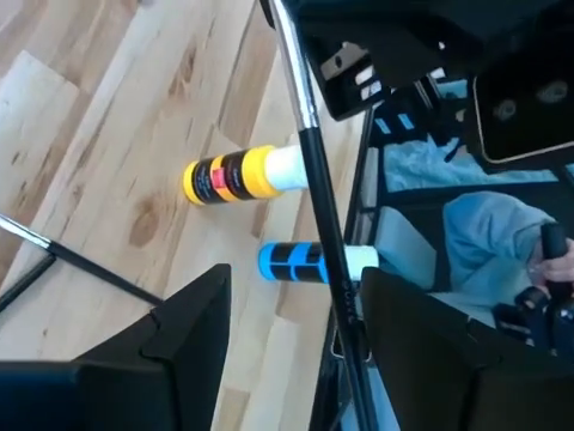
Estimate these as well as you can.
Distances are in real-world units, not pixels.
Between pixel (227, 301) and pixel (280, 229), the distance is eleven inches.
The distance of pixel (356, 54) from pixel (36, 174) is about seven inches.
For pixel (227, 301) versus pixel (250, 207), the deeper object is pixel (250, 207).
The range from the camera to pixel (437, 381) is three inches.
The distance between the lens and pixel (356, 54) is eight inches.
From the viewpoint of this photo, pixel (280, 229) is fifteen inches away.
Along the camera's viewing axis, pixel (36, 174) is eight inches out.
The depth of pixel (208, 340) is three inches.
